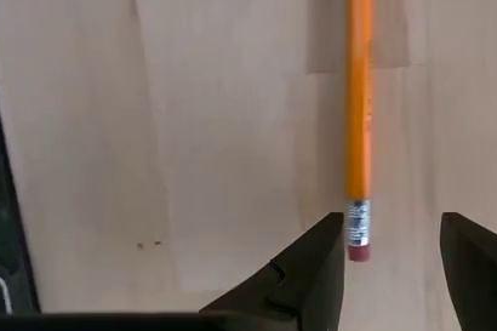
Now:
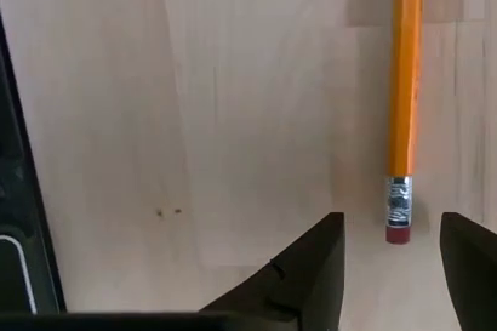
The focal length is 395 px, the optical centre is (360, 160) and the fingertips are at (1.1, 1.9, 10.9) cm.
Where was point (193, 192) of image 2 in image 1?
[171, 224]
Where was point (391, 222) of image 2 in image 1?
[353, 241]
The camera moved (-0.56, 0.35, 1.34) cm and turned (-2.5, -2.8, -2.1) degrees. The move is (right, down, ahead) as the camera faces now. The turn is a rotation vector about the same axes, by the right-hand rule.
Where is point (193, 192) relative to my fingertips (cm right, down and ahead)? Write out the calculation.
Same point in image 1: (171, 224)
Lens distortion: small
Without the rotation = (171, 224) rotated by (2.5, 2.8, 2.1) degrees = (193, 199)
Disparity in y = 199 - 192 = 7 px, too small to triangulate
Depth by eye ≈ 11.6 cm
Right of the camera = (x - centre x) * depth / focal length = (193 - 360) * 11.6 / 395 = -4.9 cm
Down from the camera = (y - centre y) * depth / focal length = (192 - 160) * 11.6 / 395 = 0.9 cm
Offset = (right, down, depth) - fingertips = (-4.9, 0.9, 11.6) - (1.1, 1.9, 10.9) = (-6.0, -1.0, 0.7) cm
Between the fingers? no
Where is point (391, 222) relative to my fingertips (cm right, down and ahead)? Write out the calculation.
Same point in image 1: (353, 241)
Lens distortion: small
Without the rotation = (353, 241) rotated by (2.5, 2.8, 2.1) degrees = (370, 223)
Disparity in x = 370 - 391 = -21 px
Pixels from centre = 370 - 360 = 10 px
Depth = (focal length * move right - pixels from centre * move ahead) / disparity = (395 * (-0.56) - 10 * 1.34) / (-21) = (-221.2 - 13.4) / (-21) = -234.6 / (-21) = 11.2 cm
Right of the camera = (x - centre x) * depth / focal length = (391 - 360) * 11.2 / 395 = 0.9 cm
Down from the camera = (y - centre y) * depth / focal length = (222 - 160) * 11.2 / 395 = 1.8 cm
Offset = (right, down, depth) - fingertips = (0.9, 1.8, 11.2) - (1.1, 1.9, 10.9) = (-0.2, -0.1, 0.3) cm
Between the fingers? yes
